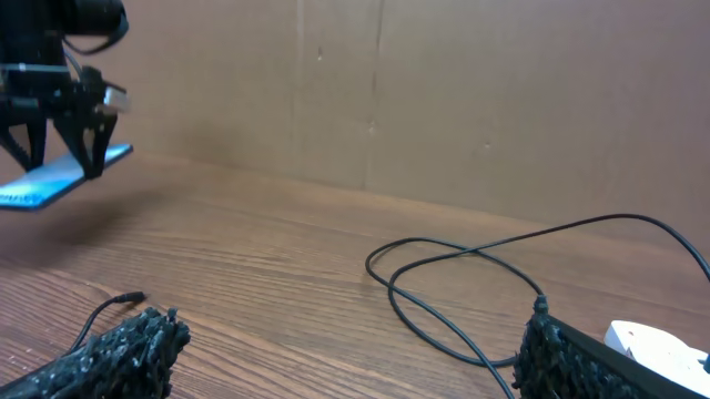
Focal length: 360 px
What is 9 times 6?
It's 54.
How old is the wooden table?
I can't tell the table's age from a photo.
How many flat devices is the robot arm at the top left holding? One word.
One
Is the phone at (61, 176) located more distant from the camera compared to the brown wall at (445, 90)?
no
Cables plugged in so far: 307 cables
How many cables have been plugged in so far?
307 cables have been plugged in so far.
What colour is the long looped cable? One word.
Black
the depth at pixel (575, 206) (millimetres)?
roughly 567 mm
